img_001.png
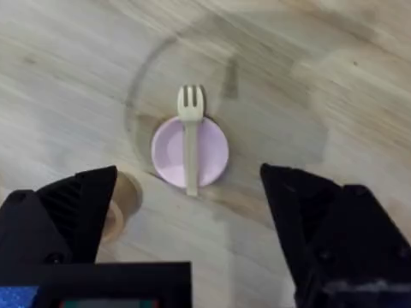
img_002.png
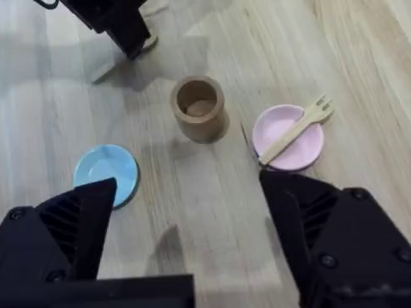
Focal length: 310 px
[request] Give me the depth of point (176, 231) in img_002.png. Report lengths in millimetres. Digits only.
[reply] 355
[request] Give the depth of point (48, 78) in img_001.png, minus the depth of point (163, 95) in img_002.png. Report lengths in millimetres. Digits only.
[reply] -91
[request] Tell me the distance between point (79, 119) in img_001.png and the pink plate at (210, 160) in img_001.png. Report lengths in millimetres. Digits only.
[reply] 145
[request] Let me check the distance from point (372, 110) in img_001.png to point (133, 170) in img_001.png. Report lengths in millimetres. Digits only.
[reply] 253
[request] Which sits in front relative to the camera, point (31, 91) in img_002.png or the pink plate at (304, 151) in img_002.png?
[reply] pink plate at (304, 151) in img_002.png
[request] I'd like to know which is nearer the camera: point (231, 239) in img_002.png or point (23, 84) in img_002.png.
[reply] point (231, 239) in img_002.png
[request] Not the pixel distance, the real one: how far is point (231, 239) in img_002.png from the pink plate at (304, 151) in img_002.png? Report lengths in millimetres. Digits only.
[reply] 129
